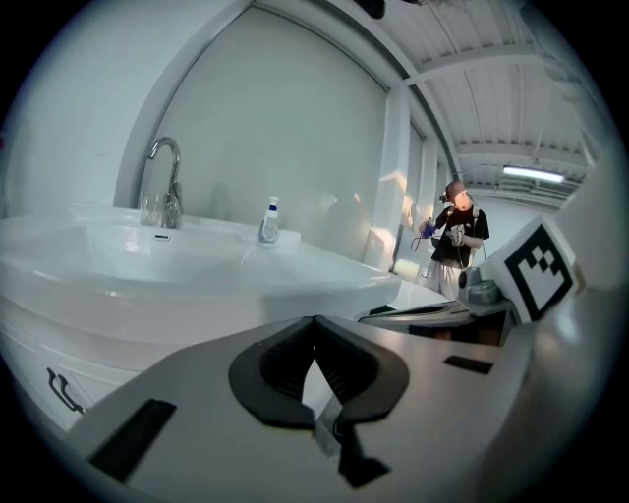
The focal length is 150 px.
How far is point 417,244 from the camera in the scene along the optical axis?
1.769 meters

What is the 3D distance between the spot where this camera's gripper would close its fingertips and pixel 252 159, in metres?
0.791

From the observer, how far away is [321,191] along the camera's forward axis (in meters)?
0.905

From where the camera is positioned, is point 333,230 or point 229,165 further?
point 333,230

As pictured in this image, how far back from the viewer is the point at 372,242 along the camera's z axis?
4.163 feet

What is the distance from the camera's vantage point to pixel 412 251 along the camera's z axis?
1.824 m

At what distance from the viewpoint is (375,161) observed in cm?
114.0

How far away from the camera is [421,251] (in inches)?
69.08

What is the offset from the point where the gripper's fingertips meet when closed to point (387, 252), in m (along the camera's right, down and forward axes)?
(0.662, -0.008, 1.124)

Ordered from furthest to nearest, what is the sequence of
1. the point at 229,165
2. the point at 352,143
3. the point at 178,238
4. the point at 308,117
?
the point at 352,143 > the point at 308,117 > the point at 229,165 > the point at 178,238

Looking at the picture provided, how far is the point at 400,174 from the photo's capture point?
1.119 metres

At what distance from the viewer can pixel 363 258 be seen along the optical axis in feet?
4.200

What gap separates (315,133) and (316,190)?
0.373m

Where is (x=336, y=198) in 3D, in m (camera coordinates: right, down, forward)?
(0.166, -0.337, 0.981)

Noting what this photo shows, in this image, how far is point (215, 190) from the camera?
0.588 m

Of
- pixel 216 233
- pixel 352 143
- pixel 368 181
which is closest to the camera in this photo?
pixel 216 233

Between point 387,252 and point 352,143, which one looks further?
point 387,252

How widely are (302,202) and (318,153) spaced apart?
0.341 metres

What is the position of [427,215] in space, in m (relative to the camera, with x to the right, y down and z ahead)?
(1.553, -0.438, 1.692)

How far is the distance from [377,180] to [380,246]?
1.942 ft

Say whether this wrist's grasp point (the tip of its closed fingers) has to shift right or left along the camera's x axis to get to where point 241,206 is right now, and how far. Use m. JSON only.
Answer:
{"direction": "left", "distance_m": 0.355}

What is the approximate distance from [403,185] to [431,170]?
1093 mm

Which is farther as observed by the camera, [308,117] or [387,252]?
[387,252]

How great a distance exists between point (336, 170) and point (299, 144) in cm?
30.8

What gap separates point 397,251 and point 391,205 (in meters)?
1.031

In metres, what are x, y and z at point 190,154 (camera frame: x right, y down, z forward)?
(-0.550, -0.421, 0.487)
